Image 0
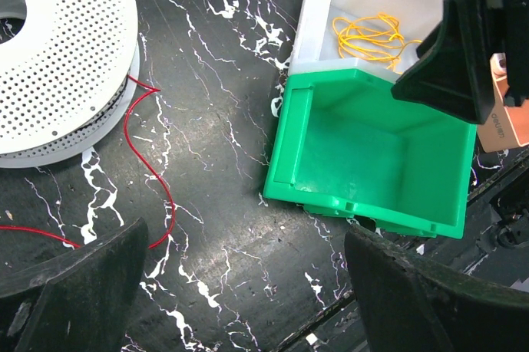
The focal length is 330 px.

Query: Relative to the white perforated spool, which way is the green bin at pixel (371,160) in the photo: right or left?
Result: Right
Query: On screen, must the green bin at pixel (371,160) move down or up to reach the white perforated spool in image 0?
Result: Up
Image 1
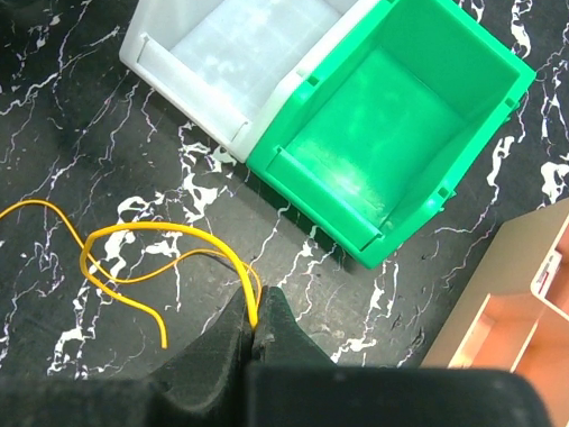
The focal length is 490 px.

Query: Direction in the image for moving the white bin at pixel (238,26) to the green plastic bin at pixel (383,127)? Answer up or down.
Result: Down
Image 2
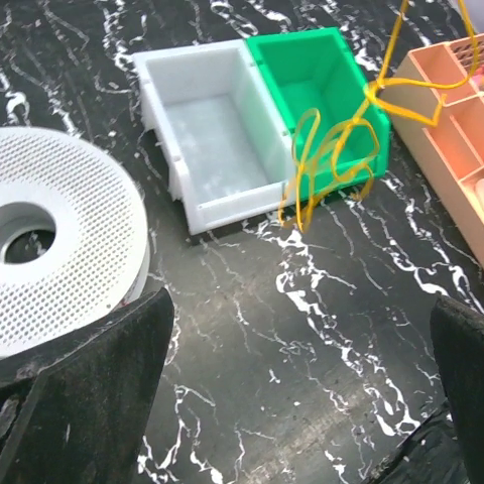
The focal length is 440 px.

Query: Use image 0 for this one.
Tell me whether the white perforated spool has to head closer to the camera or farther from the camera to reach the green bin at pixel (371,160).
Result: Farther
